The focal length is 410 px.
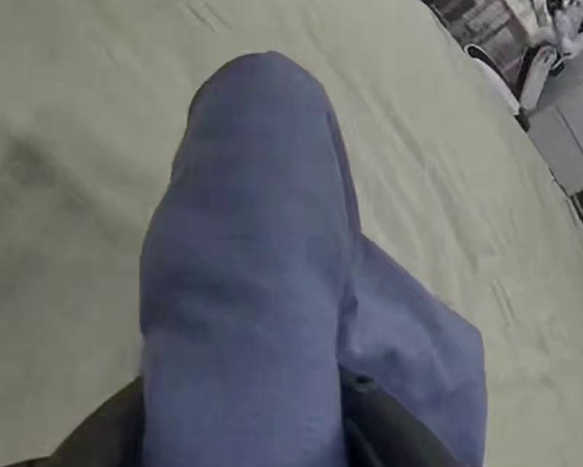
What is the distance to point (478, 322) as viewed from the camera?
0.315 m

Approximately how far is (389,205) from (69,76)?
0.715 feet

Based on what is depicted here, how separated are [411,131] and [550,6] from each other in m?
2.394

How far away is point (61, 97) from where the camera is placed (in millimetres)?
143

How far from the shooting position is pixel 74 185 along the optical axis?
0.445 feet

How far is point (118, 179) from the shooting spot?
5.86 inches

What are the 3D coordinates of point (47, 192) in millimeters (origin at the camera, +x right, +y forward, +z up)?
(-86, 127, 13)

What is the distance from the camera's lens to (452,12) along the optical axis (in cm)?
368.4

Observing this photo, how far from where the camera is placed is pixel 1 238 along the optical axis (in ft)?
0.366

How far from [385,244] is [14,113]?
21.9cm

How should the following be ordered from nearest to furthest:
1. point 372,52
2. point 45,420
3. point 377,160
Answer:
point 45,420, point 377,160, point 372,52

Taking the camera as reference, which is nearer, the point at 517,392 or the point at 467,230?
the point at 517,392

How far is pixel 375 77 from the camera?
1.256 feet

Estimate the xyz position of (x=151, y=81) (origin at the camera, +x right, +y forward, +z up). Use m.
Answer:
(-0.067, 0.180, 0.073)

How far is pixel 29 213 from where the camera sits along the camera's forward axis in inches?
4.75

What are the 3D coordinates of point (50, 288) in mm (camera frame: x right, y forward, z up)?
(-78, 118, -20)

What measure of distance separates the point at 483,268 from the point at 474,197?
0.100 meters

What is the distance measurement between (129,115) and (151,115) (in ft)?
0.038

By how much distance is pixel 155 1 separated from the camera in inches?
8.11

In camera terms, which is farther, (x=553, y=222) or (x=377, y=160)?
(x=553, y=222)

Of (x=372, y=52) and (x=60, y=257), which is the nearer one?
(x=60, y=257)

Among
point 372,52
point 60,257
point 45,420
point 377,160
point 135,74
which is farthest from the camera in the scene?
point 372,52

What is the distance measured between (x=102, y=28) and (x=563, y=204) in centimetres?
124.2
